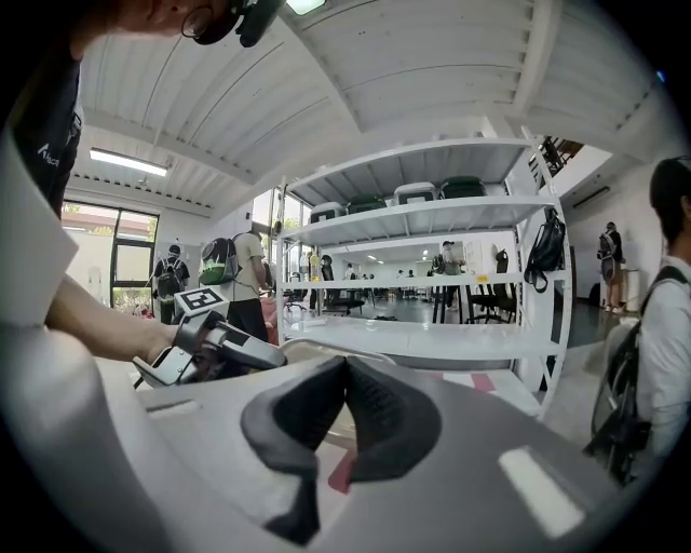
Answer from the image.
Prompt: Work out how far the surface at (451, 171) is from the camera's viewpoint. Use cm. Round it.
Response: About 107 centimeters.

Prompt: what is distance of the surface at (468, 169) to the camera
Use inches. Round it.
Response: About 40 inches.

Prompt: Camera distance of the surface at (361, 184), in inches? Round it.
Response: About 54 inches.

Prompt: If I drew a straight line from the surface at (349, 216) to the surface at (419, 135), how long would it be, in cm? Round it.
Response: About 153 centimeters.

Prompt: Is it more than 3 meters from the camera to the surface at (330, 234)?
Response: No.

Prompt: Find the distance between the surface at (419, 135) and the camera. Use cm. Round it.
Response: About 144 centimeters.

